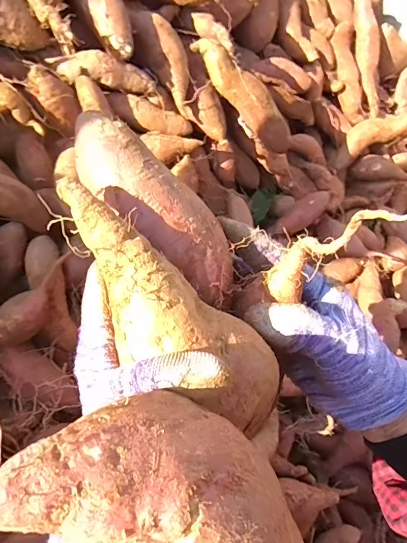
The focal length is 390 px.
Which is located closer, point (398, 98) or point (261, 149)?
point (261, 149)

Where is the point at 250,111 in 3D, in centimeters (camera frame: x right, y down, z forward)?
(6.4, -21.4, 52.6)

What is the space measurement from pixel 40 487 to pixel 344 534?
0.495 meters

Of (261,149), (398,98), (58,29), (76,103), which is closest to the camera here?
(58,29)

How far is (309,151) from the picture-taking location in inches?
25.86

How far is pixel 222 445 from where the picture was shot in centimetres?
11.6

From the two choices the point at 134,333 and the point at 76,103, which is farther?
the point at 76,103

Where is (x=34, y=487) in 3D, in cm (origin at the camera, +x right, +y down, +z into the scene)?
(-3.8, 4.9, 8.7)

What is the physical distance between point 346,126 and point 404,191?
0.567ft

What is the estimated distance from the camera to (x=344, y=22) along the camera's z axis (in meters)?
0.697

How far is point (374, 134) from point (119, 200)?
64.5 cm

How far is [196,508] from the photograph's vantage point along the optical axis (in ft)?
0.320

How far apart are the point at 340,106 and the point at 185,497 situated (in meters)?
0.787

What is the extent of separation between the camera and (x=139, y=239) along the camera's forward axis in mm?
170

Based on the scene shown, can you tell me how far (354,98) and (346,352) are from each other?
0.673 meters

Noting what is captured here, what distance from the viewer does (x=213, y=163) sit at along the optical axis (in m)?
0.556

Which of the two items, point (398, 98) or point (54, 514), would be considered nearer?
point (54, 514)

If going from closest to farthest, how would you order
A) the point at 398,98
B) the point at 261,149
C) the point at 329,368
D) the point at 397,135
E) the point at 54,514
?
the point at 54,514 < the point at 329,368 < the point at 261,149 < the point at 397,135 < the point at 398,98

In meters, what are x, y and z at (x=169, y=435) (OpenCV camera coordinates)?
(-0.009, 0.046, 0.107)

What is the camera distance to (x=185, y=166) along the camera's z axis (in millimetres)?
507

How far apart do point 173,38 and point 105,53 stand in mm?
92

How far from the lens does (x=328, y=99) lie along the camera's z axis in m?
0.729

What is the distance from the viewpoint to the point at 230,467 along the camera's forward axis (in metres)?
0.113
